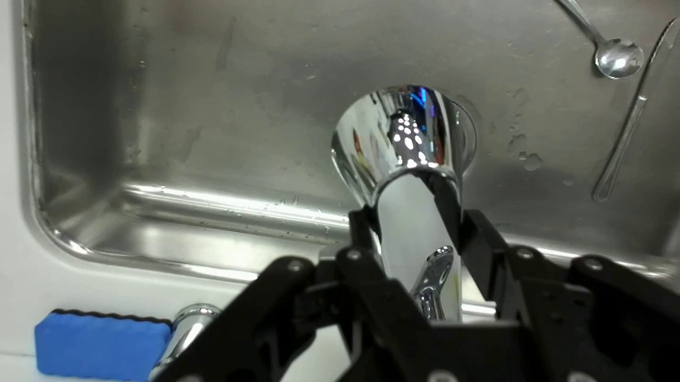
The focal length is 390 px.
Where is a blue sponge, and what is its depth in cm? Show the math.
Position in the image: (101, 345)
Endpoints: (34, 340), (164, 350)
Size in the image = sqrt((164 - 34)^2 + (350 - 340)^2) = 130 px
True size ≈ 11.0 cm
Distance from the camera = focal length * true size / size in the image = 390 * 11.0 / 130 = 33.0 cm
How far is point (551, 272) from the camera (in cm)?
11.8
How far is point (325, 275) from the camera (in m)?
0.122
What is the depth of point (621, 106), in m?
0.463
